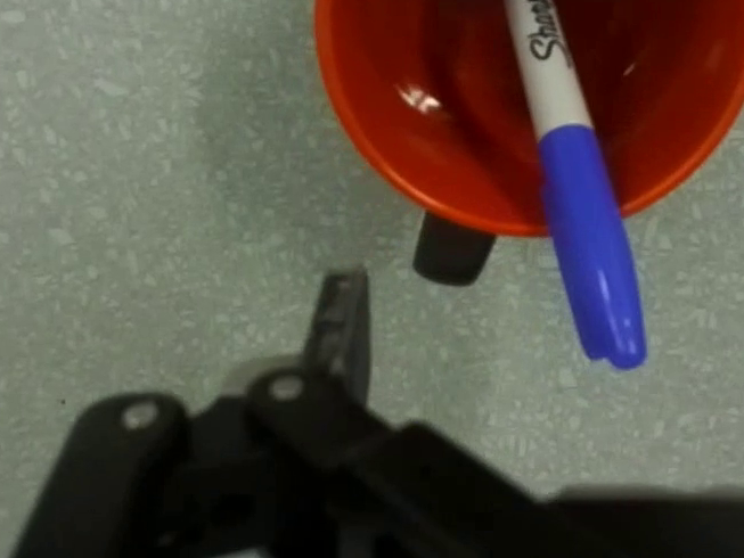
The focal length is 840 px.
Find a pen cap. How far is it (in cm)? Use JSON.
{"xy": [590, 238], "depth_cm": 16.4}
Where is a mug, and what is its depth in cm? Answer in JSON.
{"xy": [402, 58], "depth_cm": 22.5}
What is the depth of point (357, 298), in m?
0.14
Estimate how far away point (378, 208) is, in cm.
27.3
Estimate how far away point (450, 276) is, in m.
0.21
